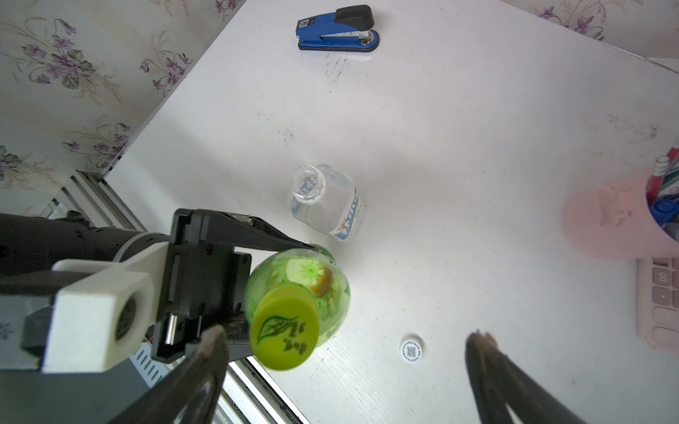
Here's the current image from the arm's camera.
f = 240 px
from the fingertips, is the pen cup under 18 centimeters away
True or false?

false

from the fingertips, is the yellow-green cap at x=286, y=327 under 6 centimeters away
True or false?

true

from the fingertips, is the white cap at x=411, y=343 under 20 centimeters away
True or false?

false

